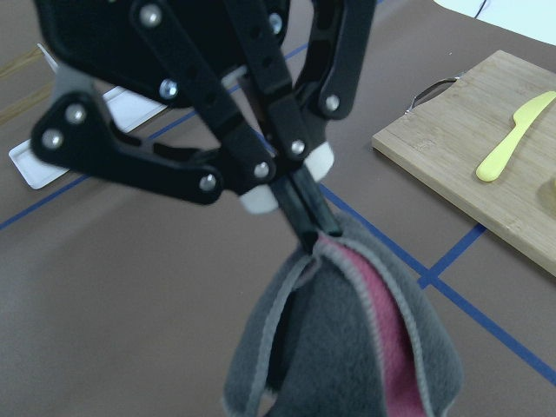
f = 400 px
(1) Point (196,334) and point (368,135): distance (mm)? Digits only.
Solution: 313
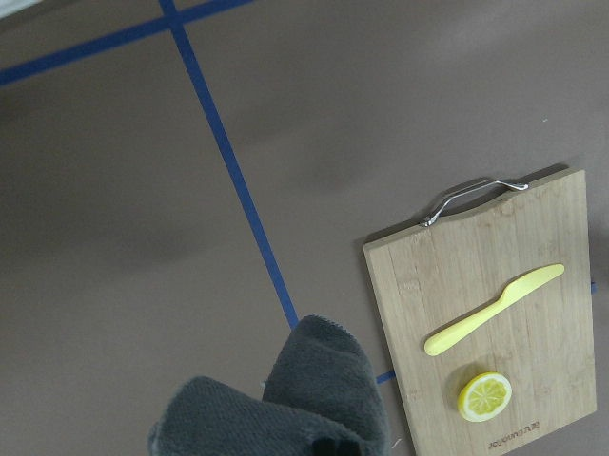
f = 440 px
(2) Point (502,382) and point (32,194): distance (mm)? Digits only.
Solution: 487
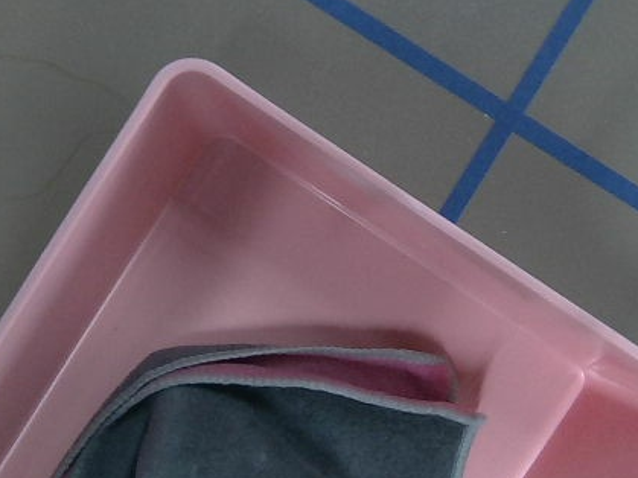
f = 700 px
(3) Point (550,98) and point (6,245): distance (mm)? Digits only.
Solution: 274
